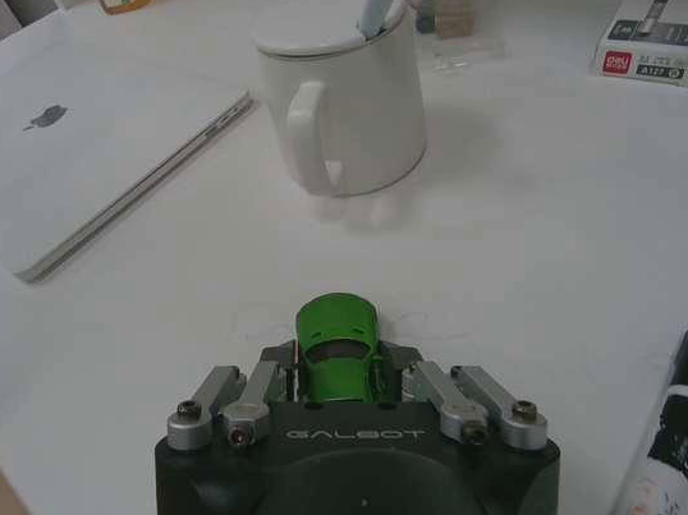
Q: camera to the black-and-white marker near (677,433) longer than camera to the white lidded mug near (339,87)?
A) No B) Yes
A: A
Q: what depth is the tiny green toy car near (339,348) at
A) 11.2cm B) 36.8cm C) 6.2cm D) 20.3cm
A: D
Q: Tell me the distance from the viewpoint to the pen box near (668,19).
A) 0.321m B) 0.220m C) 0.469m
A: A
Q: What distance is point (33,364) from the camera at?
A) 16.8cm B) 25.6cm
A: B
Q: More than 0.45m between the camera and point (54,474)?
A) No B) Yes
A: A
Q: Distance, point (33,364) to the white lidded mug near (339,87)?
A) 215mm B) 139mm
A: A
